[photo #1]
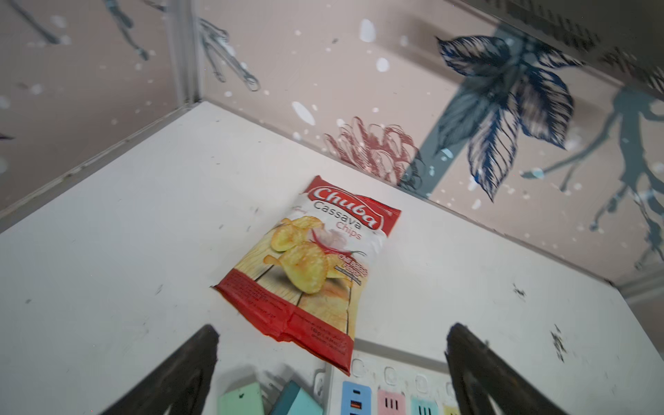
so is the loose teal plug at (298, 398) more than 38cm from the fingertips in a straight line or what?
No.
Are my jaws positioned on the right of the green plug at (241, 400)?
Yes.
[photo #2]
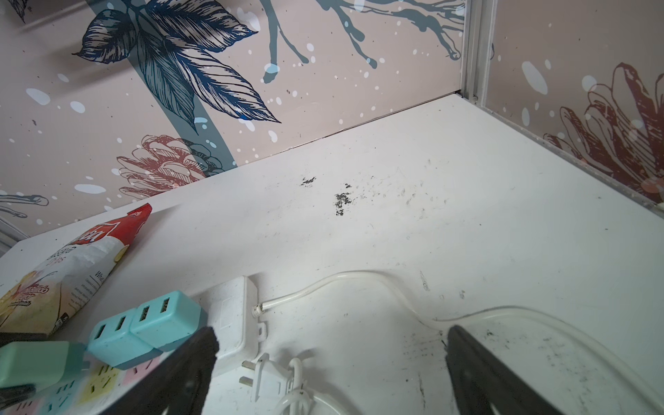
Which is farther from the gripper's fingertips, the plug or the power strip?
power strip
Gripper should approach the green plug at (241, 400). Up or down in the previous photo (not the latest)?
down
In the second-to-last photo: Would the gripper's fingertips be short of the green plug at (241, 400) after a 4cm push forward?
Yes.
